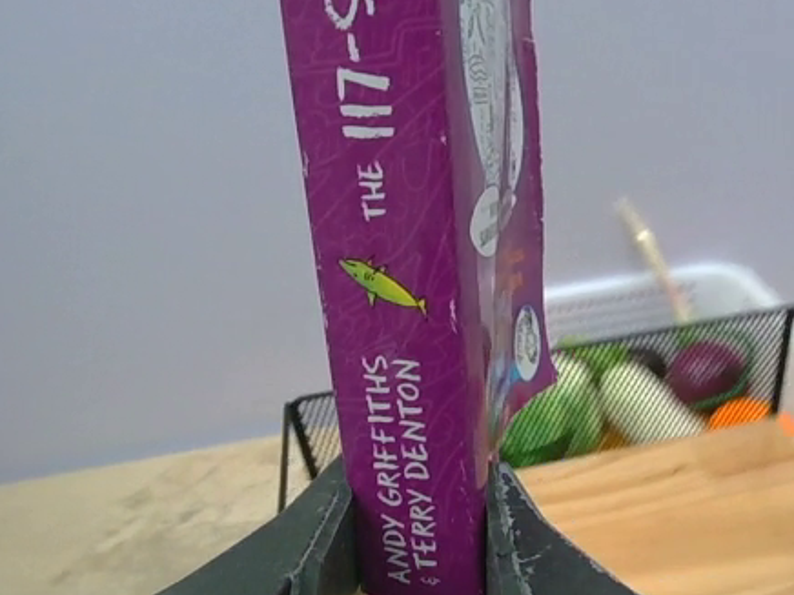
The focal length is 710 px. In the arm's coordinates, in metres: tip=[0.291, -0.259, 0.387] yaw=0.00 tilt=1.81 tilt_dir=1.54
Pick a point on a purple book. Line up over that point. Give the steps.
Purple book: pixel (405, 4)
Spot straight below the gripper: (427, 472)
Offset right in the image ~ 0.011 m, ignoring height (the point only appears left of the landing spot because of the viewpoint)
Offset up in the image ~ -0.008 m, ignoring height (the point only appears above the landing spot because of the viewpoint)
Image right, in the arm's axes = (cos(yaw), sin(yaw)) = (cos(0.00), sin(0.00)) = (1.000, 0.000)
Image up, in the arm's axes = (-sin(yaw), cos(yaw)) = (0.000, 1.000)
Move = offset right * image right + offset up * image up = 0.011 * (1.000, 0.000) + (-0.008) * (0.000, 1.000) = (0.011, -0.008) m
Target = tip + move = (0.291, -0.259) + (0.011, -0.008) = (0.302, -0.267) m
Distance to move = sqrt(0.011**2 + (-0.008)**2) = 0.014 m
Lined up before the move (within 0.02 m)? 0.014 < 0.02, so yes
